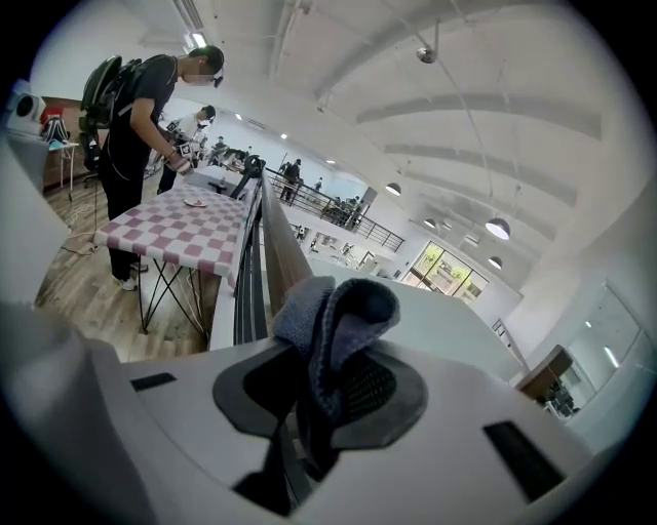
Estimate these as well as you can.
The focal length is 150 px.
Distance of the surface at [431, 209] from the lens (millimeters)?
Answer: 5391 millimeters.
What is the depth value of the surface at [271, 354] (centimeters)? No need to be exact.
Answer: It's about 7 centimeters away.
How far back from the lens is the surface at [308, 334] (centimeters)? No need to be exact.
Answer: About 9 centimeters.
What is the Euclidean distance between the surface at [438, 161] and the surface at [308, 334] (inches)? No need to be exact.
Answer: The distance is about 190 inches.
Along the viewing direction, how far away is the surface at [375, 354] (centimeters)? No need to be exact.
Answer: Roughly 7 centimeters from the viewpoint.
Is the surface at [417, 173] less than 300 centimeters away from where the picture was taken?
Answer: No.
